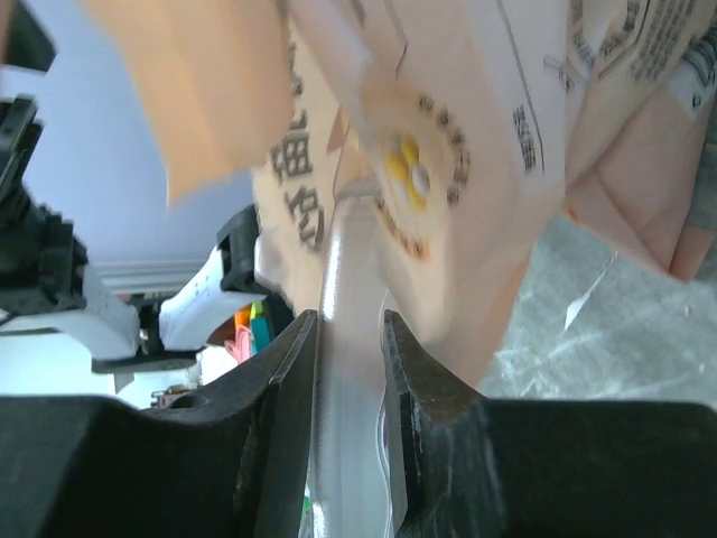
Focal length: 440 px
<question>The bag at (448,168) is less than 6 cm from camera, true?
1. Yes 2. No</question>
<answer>2</answer>
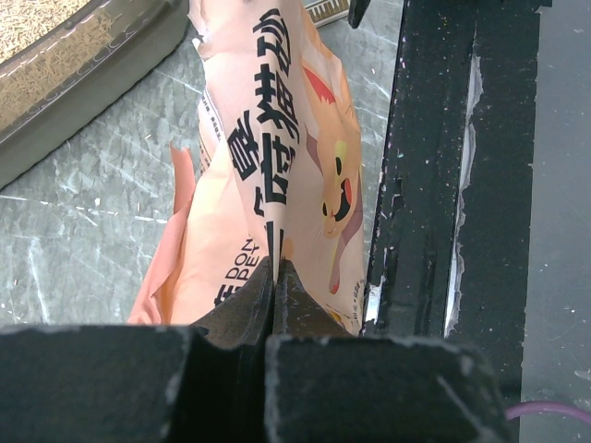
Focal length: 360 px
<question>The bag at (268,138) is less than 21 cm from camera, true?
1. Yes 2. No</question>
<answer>1</answer>
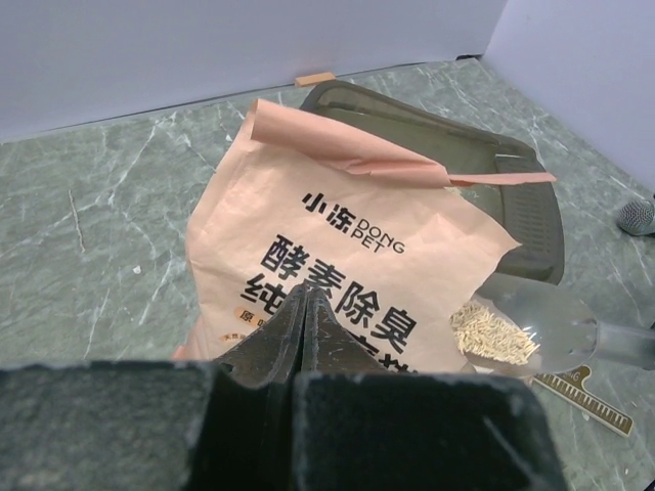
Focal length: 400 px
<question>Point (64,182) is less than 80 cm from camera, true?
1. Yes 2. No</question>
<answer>1</answer>
